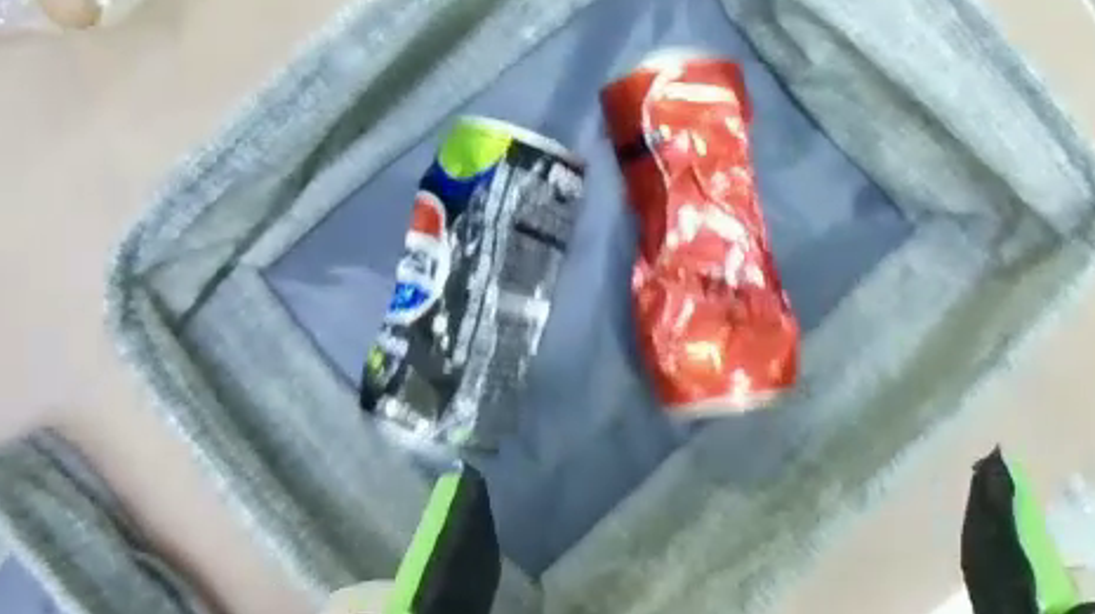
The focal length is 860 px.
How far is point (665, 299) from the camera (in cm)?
29.0
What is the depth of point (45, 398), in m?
0.284
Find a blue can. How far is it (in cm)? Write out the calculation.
Position in the image: (472, 285)
Endpoints: (421, 456), (520, 127)
Span in pixels = √((520 - 421)² + (456 - 127)²) = 344 px
Actual span ≈ 11.3 cm
Distance = focal length × actual span / span in pixels = 860 × 11.3 / 344 = 28.2 cm
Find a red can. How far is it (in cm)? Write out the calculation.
Position in the image: (700, 264)
Endpoints: (656, 56), (733, 408)
Span in pixels = √((733 - 656)² + (408 - 56)²) = 360 px
Actual span ≈ 12.2 cm
Distance = focal length × actual span / span in pixels = 860 × 12.2 / 360 = 29.1 cm
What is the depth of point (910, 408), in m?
0.284
